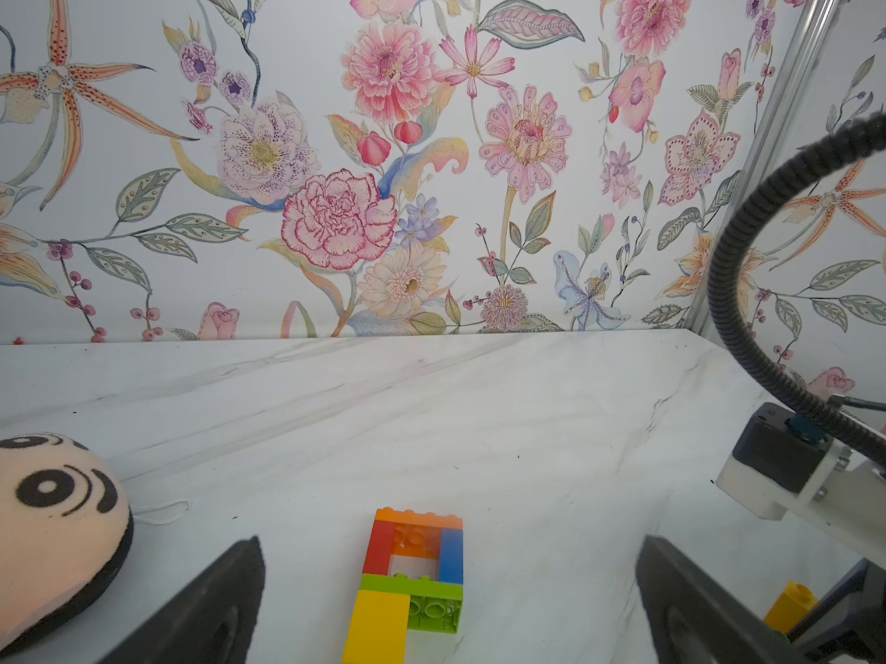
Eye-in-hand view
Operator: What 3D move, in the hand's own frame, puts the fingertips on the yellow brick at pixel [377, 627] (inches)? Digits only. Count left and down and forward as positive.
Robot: 1.6, 5.5, 2.4
